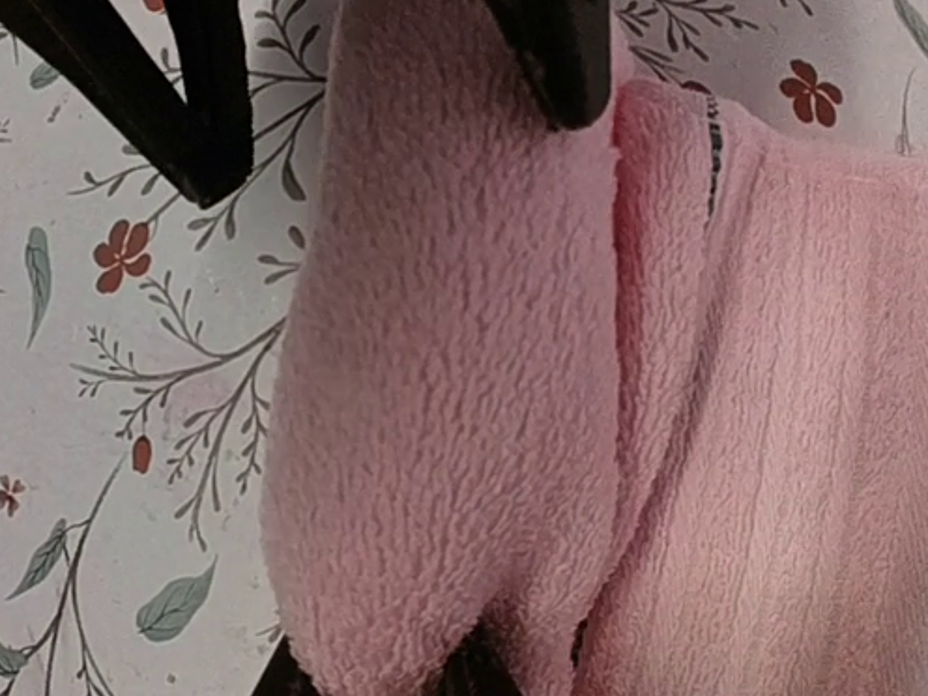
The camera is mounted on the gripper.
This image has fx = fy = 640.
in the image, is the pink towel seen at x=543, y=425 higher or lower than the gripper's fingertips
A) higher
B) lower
A
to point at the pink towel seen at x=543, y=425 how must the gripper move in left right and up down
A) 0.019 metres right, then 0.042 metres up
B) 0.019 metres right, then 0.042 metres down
A
